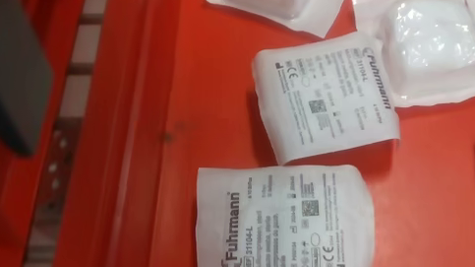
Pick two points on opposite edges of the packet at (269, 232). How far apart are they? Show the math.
True size ≈ 8.7 cm
Endpoints: (196, 233), (374, 231)
Size in the image = √((374 − 196)² + (233 − 231)²) = 178 px
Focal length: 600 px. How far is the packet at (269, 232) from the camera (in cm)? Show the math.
Distance = focal length × true size / size in the image = 600 × 8.7 / 178 = 29.3 cm
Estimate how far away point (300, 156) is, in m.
0.308
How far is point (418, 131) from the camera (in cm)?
34.2
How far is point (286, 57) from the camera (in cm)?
33.3
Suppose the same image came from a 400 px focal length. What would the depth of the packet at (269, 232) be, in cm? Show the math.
Distance = focal length × true size / size in the image = 400 × 8.7 / 178 = 19.6 cm
